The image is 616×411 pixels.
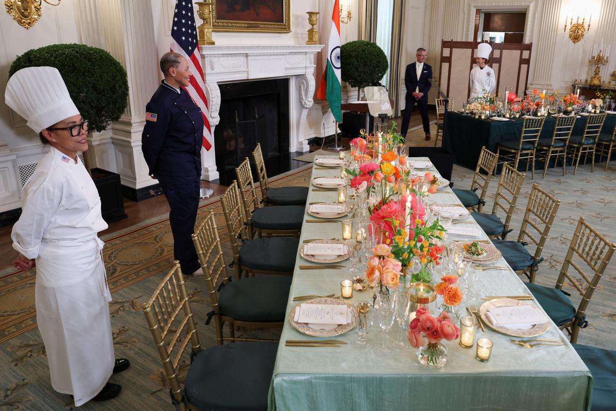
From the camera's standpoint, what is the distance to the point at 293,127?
26.0 feet

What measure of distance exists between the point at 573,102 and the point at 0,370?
796cm

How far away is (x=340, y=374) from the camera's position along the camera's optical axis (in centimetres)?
164

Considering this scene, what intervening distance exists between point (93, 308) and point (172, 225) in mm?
1458

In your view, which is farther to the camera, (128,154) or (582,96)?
(582,96)

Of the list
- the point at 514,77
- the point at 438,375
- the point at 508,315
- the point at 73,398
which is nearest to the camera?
the point at 438,375

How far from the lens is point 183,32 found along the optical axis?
5047mm

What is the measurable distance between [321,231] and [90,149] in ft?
12.9

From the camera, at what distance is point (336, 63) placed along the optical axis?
765cm

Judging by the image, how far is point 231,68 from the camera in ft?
20.1

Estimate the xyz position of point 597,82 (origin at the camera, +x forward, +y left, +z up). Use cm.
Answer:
(991, -620, 262)

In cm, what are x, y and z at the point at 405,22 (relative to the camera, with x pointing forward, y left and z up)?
(1147, -241, 454)

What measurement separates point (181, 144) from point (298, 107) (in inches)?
183

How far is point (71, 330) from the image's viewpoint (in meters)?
2.24

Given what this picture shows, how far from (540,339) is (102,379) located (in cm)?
213

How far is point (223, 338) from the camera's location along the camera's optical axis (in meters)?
2.75

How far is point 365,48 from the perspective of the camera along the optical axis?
8.22m

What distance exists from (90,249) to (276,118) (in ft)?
18.6

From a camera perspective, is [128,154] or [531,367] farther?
[128,154]

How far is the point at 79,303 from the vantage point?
2223 millimetres

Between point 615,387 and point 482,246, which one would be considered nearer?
point 615,387

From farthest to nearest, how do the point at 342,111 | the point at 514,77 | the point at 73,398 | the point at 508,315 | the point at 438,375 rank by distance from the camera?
the point at 514,77, the point at 342,111, the point at 73,398, the point at 508,315, the point at 438,375

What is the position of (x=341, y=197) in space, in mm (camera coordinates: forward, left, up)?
(3234, -235, 59)
